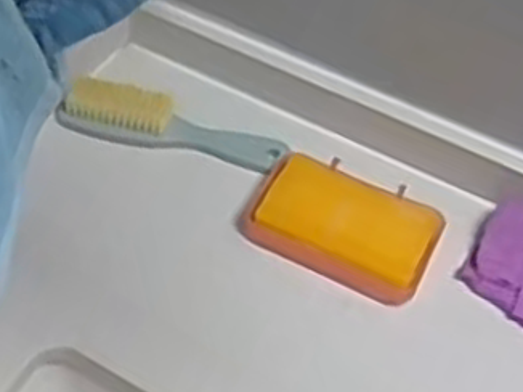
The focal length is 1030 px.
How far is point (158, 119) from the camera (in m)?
0.72
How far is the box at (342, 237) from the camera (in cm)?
67.3
